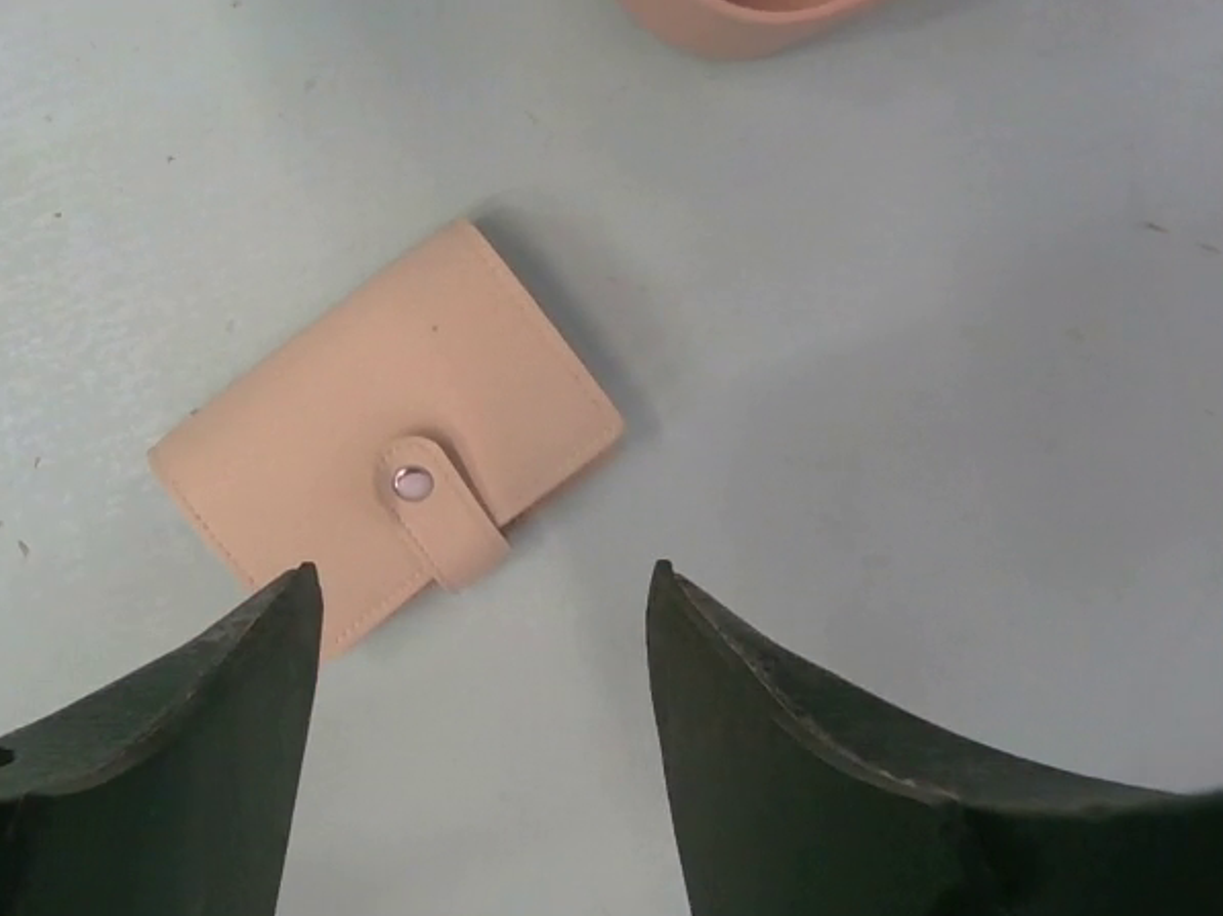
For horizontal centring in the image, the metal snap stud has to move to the right.
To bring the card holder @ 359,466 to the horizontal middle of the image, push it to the right.
